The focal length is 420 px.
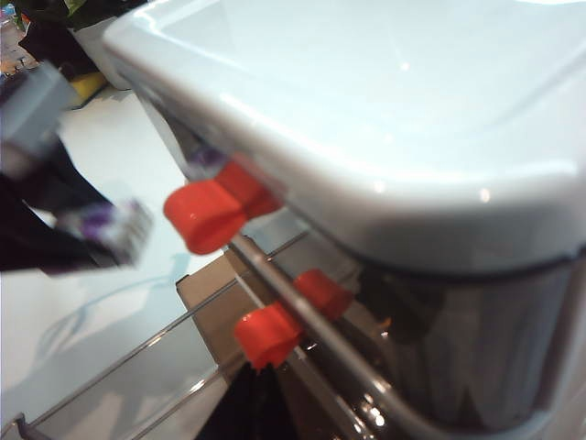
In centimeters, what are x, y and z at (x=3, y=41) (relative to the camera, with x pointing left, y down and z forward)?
(77.0, -46.2, 108.1)

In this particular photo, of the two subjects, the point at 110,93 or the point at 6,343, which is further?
the point at 110,93

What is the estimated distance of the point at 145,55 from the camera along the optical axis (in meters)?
0.095

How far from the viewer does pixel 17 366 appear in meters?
0.373

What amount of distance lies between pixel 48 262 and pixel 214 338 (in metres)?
0.146

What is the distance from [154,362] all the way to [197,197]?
0.954 ft

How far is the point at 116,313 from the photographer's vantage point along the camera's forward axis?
39.0 centimetres

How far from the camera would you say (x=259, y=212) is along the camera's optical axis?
0.295 ft

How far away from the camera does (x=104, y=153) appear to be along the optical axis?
657 mm

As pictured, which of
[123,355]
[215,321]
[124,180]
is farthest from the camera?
[124,180]

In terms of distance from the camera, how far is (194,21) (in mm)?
104

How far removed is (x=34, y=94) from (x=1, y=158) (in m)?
0.041

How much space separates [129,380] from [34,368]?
0.342 feet

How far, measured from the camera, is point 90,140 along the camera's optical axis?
710mm

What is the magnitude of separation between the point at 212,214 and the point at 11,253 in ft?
0.838

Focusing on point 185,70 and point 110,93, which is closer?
point 185,70

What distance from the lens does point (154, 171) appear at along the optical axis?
570 mm

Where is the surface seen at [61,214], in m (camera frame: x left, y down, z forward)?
(0.165, -0.003, 0.291)

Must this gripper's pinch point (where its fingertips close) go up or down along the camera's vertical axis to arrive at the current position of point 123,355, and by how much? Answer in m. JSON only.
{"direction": "down", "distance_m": 0.077}

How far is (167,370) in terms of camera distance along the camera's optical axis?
0.328 m

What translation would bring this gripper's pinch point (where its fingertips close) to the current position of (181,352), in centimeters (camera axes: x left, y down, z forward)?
(8.5, 7.0, 24.1)

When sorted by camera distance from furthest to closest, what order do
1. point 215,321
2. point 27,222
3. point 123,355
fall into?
point 123,355 → point 27,222 → point 215,321

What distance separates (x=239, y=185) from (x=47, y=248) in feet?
0.807

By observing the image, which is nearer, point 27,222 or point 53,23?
point 27,222

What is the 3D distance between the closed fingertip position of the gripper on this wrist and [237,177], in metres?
0.047

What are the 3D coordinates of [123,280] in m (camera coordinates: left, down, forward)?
(0.176, 0.063, 0.421)
